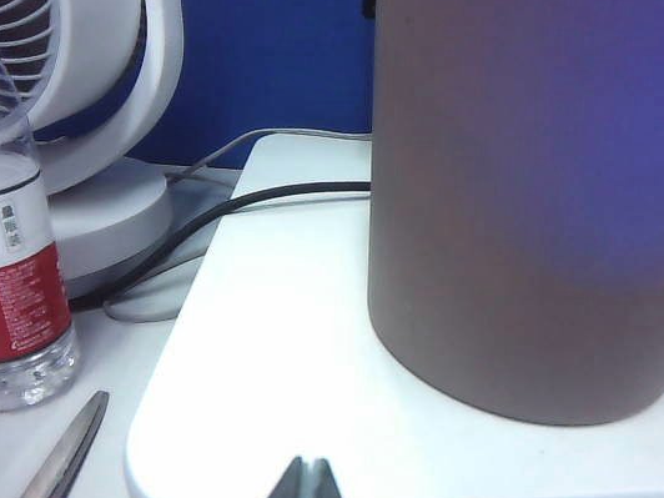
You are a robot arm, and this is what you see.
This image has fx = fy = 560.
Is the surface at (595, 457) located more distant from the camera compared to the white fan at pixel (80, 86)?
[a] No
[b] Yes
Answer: [a]
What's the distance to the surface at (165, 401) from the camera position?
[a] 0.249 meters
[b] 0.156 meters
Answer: [a]
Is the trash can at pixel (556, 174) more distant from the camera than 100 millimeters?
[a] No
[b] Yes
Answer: [b]
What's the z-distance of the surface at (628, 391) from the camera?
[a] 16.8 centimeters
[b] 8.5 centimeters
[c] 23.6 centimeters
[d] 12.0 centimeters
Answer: [c]
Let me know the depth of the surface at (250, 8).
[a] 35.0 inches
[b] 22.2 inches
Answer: [b]
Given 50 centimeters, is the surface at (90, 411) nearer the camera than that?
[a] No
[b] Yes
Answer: [b]
